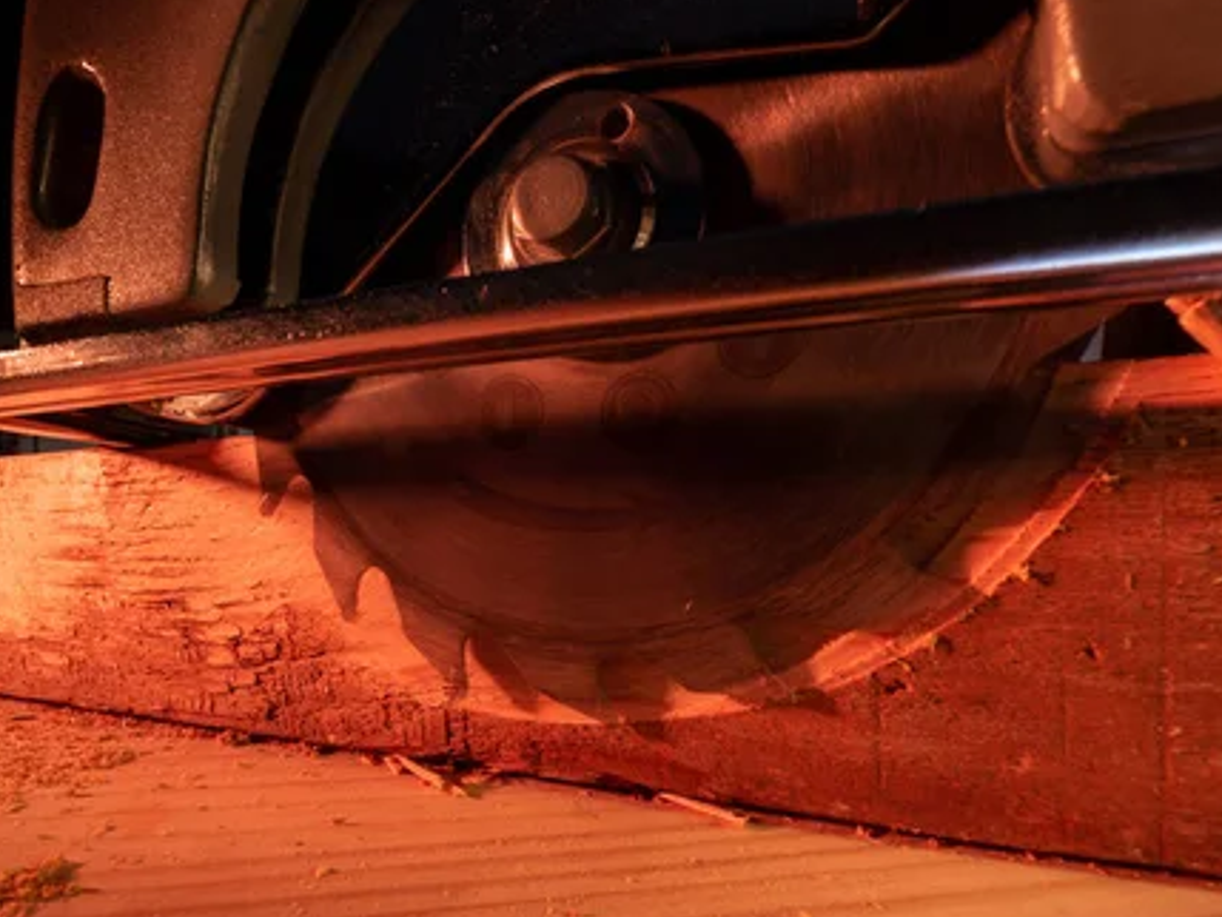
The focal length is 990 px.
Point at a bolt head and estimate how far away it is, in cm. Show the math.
Position in the image: (556, 203)
Opposite edges: (525, 166), (593, 240)
Size in the image = sqrt((593 - 525)**2 + (240 - 166)**2) = 100 px
True size ~ 1.9 cm
Depth = focal length * true size / size in the image = 990 * 1.9 / 100 = 18.8 cm
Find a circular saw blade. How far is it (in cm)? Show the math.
Position in the image: (682, 502)
Opposite edges: (323, 559), (1081, 445)
Size in the image = sqrt((1081 - 323)**2 + (559 - 445)**2) = 767 px
True size ~ 15.3 cm
Depth = focal length * true size / size in the image = 990 * 15.3 / 767 = 19.7 cm
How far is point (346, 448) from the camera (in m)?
0.231
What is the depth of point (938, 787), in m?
0.179
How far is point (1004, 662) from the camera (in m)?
0.174
